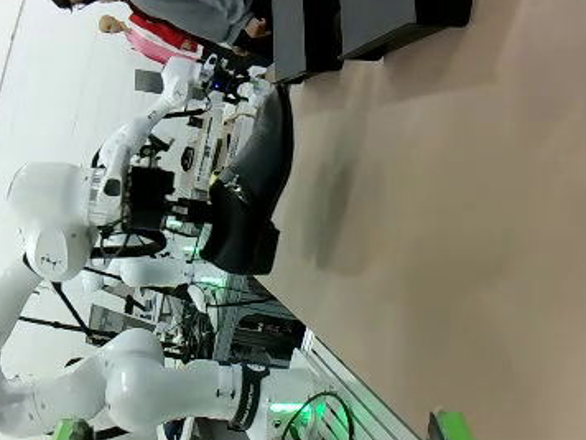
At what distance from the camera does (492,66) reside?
53.7 cm

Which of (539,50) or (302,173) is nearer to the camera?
(539,50)

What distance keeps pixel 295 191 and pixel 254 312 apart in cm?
123.1

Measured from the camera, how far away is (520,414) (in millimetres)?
394

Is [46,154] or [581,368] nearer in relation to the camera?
[581,368]

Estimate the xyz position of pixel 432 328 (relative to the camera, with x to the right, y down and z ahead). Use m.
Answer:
(0.131, 0.100, 0.544)

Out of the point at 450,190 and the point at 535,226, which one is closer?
the point at 535,226

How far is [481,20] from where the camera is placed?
0.573 meters

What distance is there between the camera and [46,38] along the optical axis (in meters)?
4.293

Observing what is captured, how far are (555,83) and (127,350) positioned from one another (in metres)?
0.839

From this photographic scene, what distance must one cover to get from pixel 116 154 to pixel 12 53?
13.436 ft

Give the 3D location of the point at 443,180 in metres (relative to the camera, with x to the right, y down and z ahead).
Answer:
(0.152, -0.041, 0.590)

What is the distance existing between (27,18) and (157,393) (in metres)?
4.192

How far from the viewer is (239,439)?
4.188 ft

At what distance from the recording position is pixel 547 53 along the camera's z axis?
0.459m

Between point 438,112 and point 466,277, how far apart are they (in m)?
0.203

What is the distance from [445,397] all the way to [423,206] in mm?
209

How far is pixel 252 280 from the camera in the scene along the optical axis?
2.204 m

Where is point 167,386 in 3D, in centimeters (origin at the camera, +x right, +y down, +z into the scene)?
(-21.7, 28.8, 99.2)

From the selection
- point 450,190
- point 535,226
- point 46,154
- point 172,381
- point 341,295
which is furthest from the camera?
point 46,154

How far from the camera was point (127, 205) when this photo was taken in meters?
0.815

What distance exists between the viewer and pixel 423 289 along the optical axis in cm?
57.7

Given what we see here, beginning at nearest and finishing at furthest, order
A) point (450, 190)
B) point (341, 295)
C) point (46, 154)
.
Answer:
1. point (450, 190)
2. point (341, 295)
3. point (46, 154)
